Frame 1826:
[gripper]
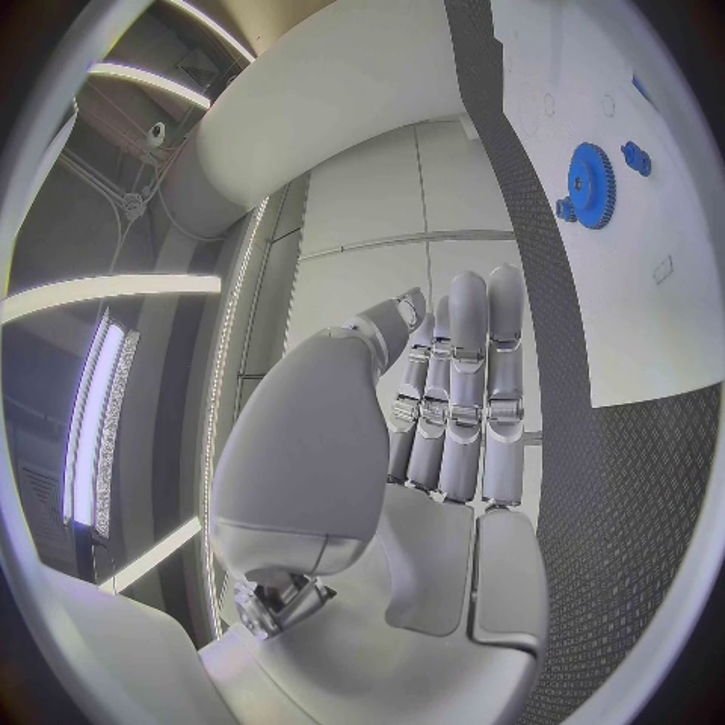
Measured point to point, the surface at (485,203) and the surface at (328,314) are 4 ft apart.
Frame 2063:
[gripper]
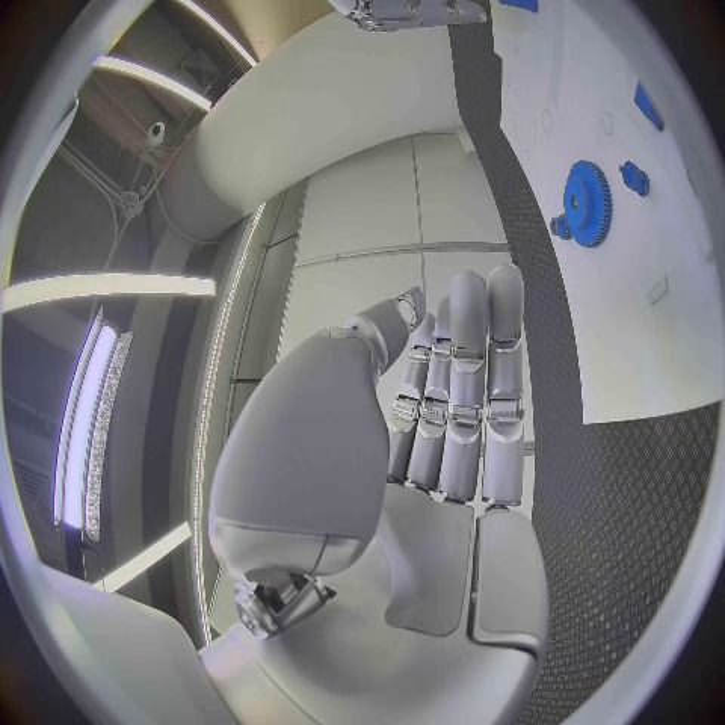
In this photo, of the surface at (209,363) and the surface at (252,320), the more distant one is the surface at (252,320).
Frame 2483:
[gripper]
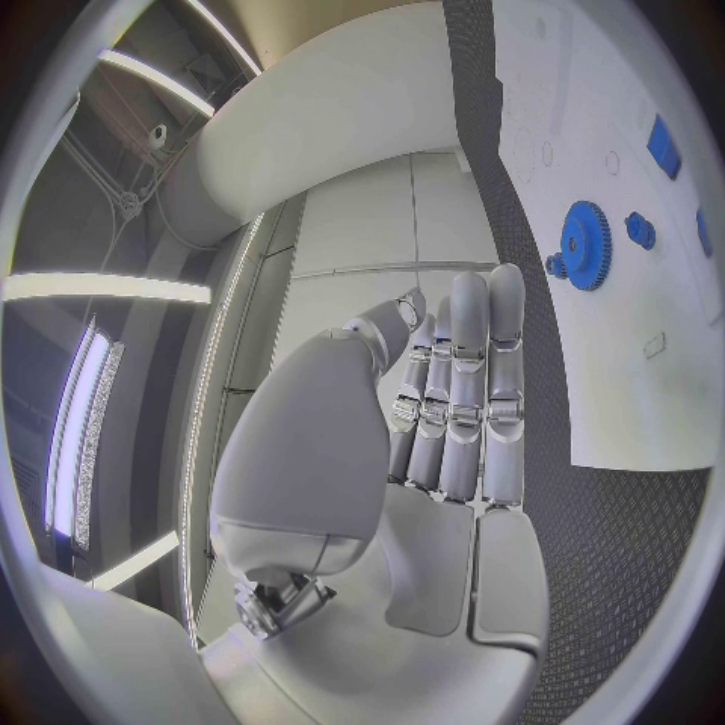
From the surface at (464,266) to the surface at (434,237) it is 1 ft.
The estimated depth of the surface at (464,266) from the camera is 3 ft.
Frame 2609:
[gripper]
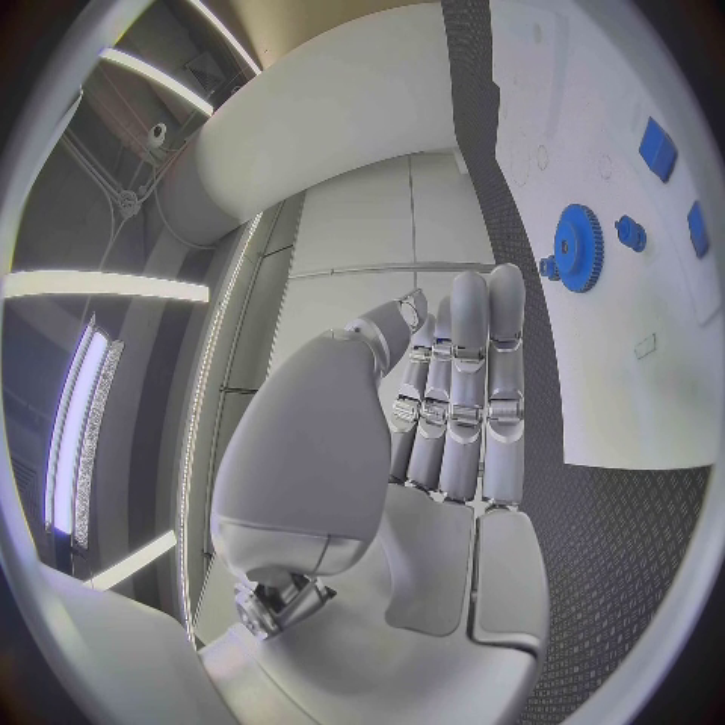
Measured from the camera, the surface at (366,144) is 3 ft away.
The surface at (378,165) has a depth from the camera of 5 ft.
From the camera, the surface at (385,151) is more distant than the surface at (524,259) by 2 ft.
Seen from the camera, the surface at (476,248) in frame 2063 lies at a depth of 3 ft.
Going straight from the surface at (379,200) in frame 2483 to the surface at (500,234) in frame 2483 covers 5 ft.
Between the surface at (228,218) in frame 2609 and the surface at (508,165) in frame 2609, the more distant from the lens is the surface at (228,218) in frame 2609.
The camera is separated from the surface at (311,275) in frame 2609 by 5 ft.
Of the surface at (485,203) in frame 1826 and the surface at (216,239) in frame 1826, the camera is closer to the surface at (485,203) in frame 1826.
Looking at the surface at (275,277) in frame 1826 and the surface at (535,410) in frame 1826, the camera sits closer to the surface at (535,410) in frame 1826.
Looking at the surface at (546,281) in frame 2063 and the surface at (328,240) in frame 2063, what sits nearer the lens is the surface at (546,281) in frame 2063.
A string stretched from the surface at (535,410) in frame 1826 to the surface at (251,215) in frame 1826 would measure 8 ft.
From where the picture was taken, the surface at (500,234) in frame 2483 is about 1 ft away.
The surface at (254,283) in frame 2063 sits 6 ft from the camera.
